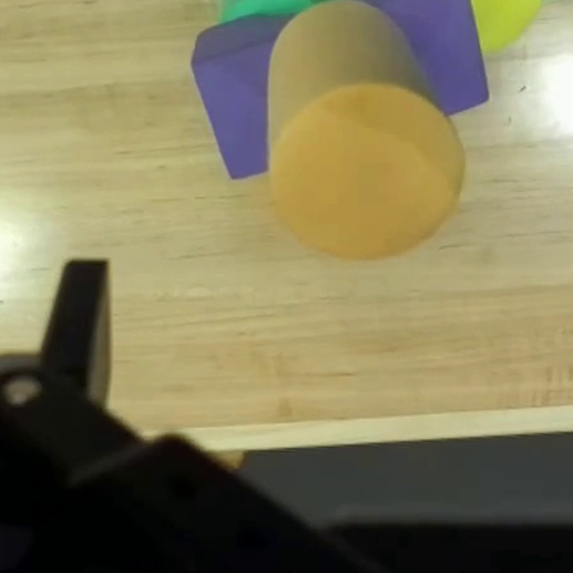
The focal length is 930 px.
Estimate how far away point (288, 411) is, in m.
0.527
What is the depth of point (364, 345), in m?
0.506
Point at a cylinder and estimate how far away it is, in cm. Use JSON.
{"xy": [367, 159], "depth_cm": 17.6}
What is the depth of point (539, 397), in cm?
51.6
